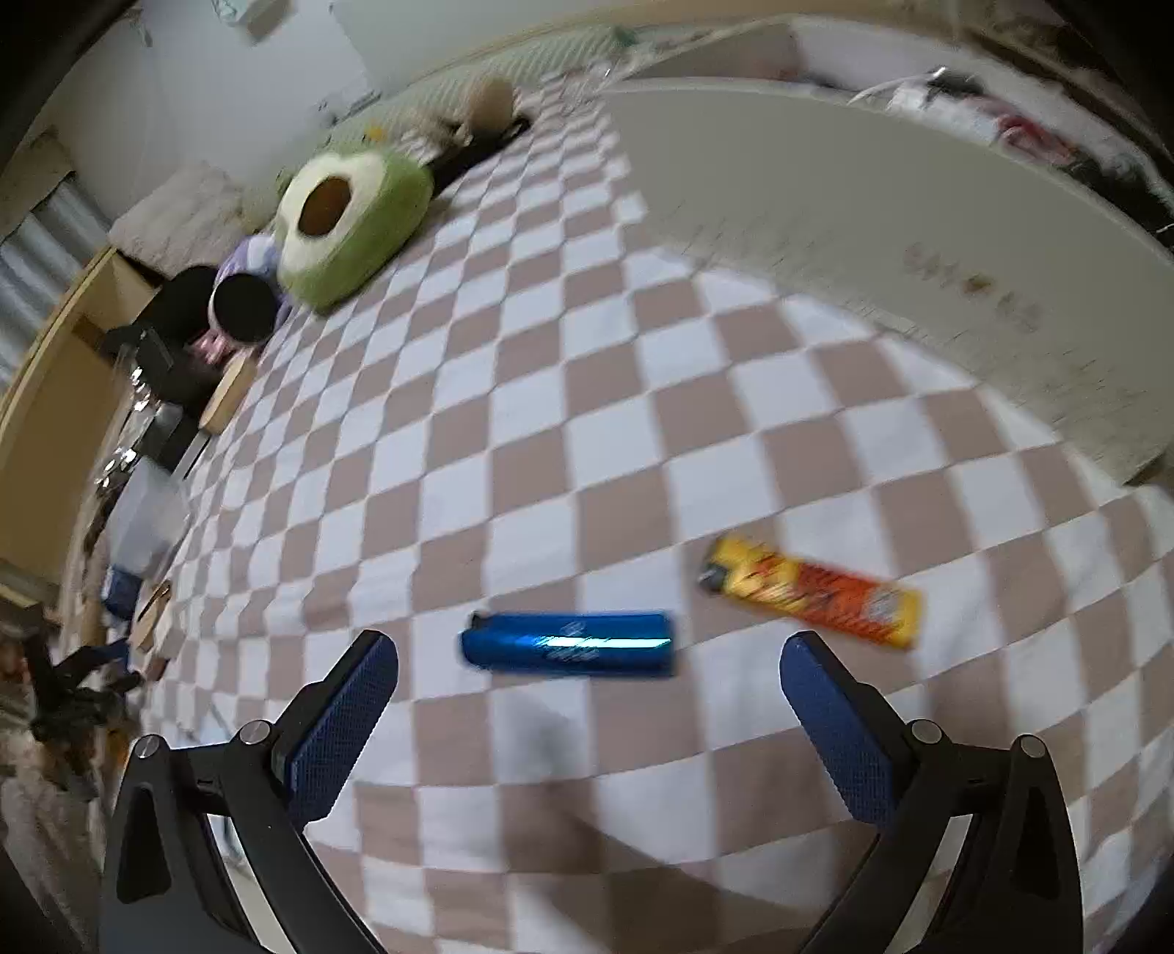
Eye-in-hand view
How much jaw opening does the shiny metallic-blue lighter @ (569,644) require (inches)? 0.9 inches.
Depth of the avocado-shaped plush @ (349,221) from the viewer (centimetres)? 28.5 centimetres.
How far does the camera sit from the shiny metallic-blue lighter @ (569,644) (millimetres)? 152 millimetres.
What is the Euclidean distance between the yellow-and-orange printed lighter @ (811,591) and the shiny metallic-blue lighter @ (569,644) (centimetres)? 8.4 centimetres.
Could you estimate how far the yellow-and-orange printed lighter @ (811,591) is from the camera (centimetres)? 13.4 centimetres.
